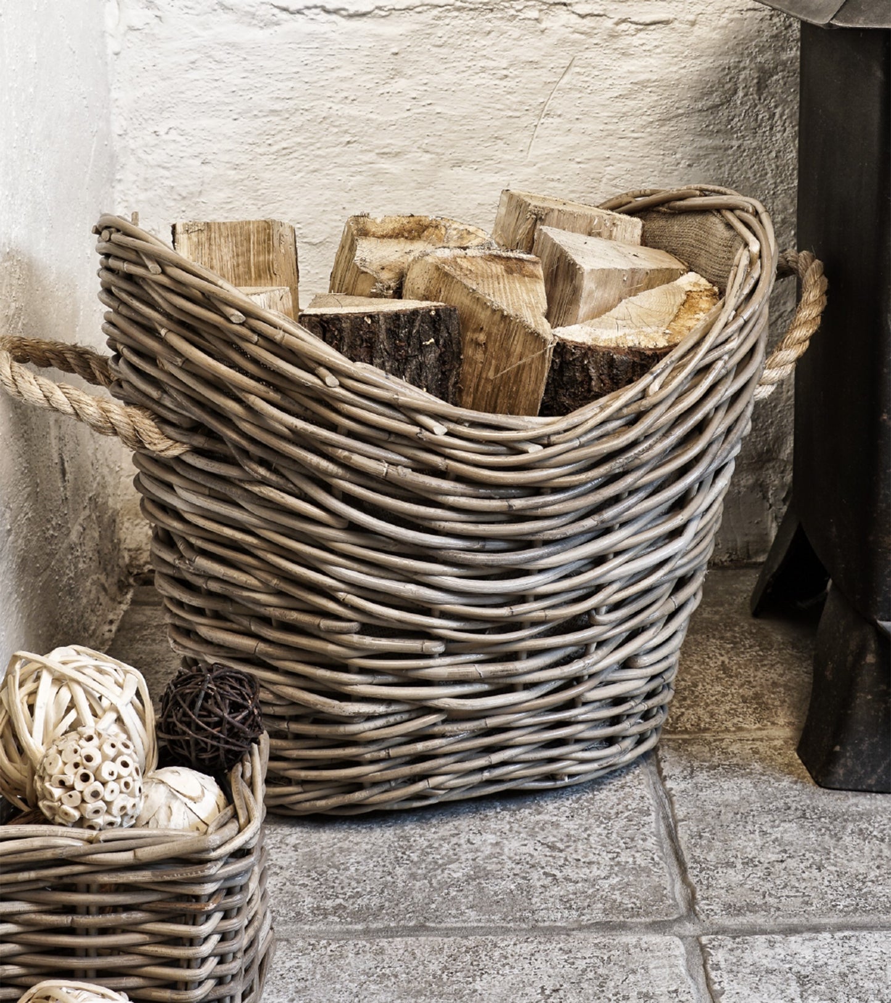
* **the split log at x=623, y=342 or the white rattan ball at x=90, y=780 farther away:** the split log
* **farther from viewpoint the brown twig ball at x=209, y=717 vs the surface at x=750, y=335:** the surface at x=750, y=335
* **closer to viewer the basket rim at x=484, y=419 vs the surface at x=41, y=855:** the surface at x=41, y=855
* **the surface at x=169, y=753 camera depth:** 4.4 feet
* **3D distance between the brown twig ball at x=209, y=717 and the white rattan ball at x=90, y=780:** 0.4 feet
